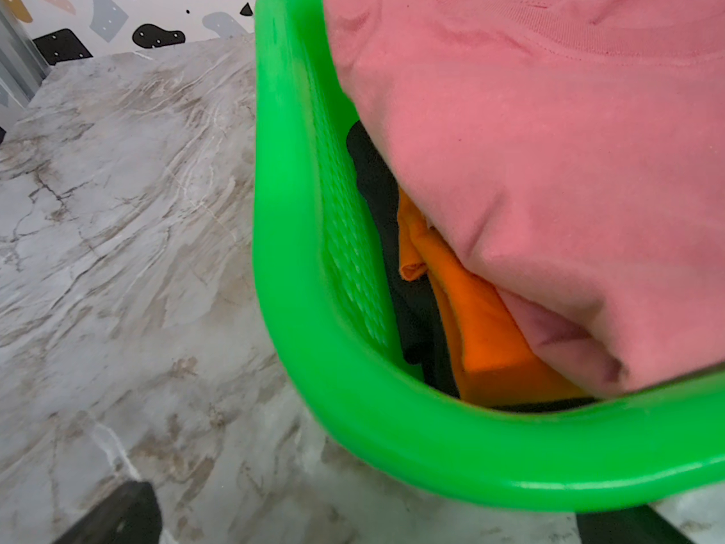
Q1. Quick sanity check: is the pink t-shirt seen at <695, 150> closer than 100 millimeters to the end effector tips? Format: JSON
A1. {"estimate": false}

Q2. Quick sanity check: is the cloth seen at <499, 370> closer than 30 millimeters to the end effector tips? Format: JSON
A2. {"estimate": false}

